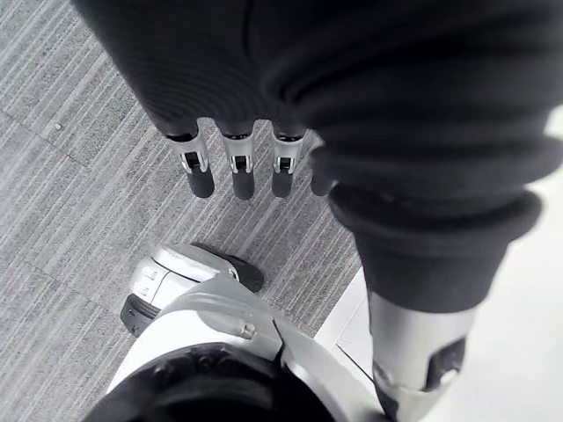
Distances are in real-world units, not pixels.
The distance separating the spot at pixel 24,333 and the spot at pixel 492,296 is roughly 81 centimetres.
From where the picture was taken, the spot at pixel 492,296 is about 35 centimetres away.
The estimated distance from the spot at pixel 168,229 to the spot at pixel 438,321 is 55 centimetres.
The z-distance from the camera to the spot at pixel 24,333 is 51 centimetres.
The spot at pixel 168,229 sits 54 centimetres from the camera.
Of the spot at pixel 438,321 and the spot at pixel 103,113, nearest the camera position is the spot at pixel 438,321.
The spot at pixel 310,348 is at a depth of 12 centimetres.
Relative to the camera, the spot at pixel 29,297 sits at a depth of 51 centimetres.
